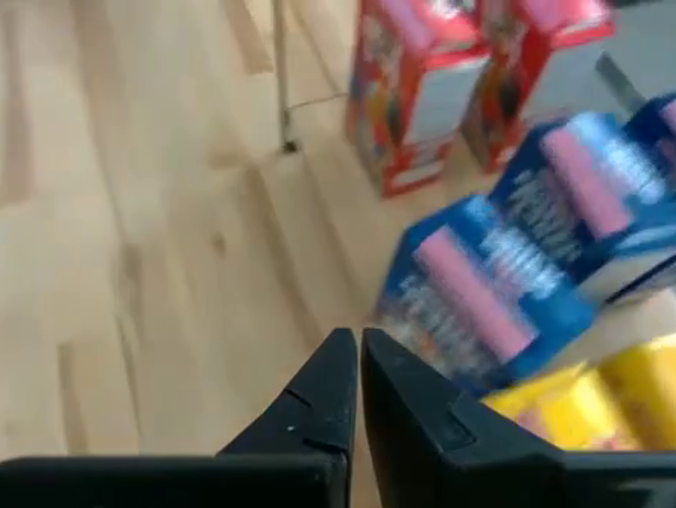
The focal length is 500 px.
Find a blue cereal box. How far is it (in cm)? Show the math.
Location: (585, 195)
Endpoints: (528, 135), (657, 264)
Span in pixels = sqrt((657 - 528)^2 + (264 - 135)^2) = 182 px
True span ≈ 8.0 cm
Distance = focal length * true span / span in pixels = 500 * 8.0 / 182 = 22.0 cm
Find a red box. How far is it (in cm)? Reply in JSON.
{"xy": [544, 32], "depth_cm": 25.5}
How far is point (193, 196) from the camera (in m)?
0.396
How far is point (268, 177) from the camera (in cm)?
40.7
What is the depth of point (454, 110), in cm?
28.0
